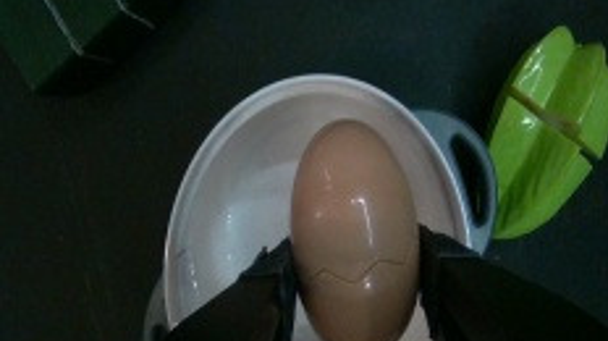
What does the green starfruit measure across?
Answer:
I'd say 4.8 centimetres.
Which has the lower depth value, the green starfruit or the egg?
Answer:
The egg, by the look of it.
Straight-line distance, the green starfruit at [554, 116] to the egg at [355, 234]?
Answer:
It's about 11.7 centimetres.
